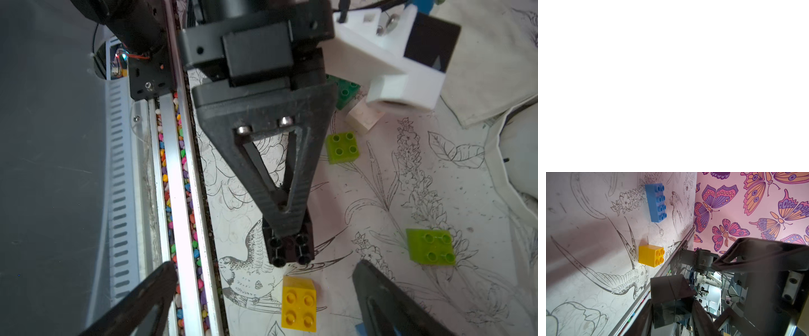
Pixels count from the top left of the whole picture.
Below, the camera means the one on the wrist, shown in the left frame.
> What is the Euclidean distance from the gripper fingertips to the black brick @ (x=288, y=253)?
Approximately 1.3 in.
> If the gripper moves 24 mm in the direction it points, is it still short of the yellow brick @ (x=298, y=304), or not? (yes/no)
Yes.
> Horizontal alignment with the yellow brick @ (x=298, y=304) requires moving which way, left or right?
Right.
